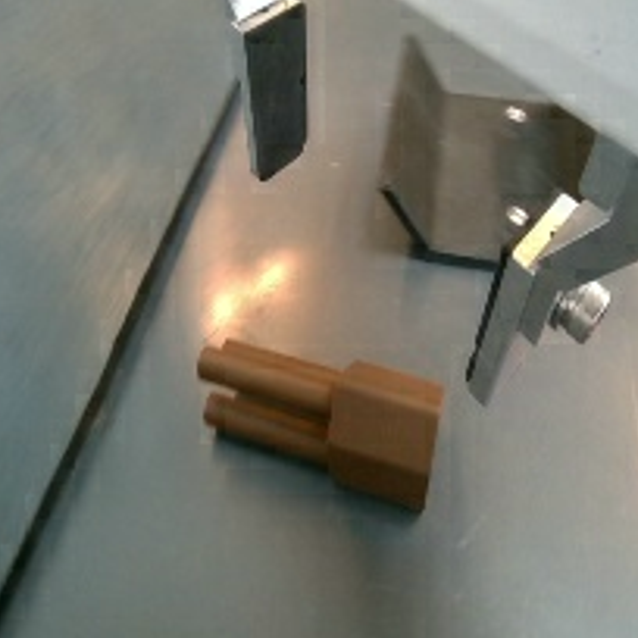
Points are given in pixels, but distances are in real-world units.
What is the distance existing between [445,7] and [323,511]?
0.161 meters

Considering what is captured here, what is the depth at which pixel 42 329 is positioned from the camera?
0.735ft

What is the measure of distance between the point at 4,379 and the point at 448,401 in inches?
7.61

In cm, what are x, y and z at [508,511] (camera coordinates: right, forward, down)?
(7.9, 19.8, 6.0)

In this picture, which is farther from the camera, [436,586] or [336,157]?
[336,157]

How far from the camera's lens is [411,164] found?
272 millimetres

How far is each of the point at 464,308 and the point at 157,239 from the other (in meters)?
0.169

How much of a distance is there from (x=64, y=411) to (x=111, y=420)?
21mm

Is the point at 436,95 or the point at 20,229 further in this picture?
the point at 436,95

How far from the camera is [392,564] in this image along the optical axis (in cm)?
19.1

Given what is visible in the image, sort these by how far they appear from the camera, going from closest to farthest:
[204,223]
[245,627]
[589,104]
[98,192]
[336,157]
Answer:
[589,104]
[245,627]
[98,192]
[204,223]
[336,157]

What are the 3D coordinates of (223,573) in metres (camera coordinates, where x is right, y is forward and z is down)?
(-0.038, 0.194, 0.077)

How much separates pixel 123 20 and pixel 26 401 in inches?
7.40

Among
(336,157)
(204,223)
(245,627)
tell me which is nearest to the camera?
(245,627)

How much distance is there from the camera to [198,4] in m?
0.355

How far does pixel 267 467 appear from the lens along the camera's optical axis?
21.6 centimetres

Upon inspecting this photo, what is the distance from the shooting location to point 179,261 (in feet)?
0.931

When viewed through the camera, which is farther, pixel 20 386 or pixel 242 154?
pixel 242 154

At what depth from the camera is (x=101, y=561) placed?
200mm

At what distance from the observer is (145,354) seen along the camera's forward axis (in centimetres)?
25.3

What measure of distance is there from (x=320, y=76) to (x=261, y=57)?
24.0cm

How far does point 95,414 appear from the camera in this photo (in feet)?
0.771

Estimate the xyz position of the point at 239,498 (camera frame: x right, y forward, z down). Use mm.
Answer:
(-34, 210, 58)
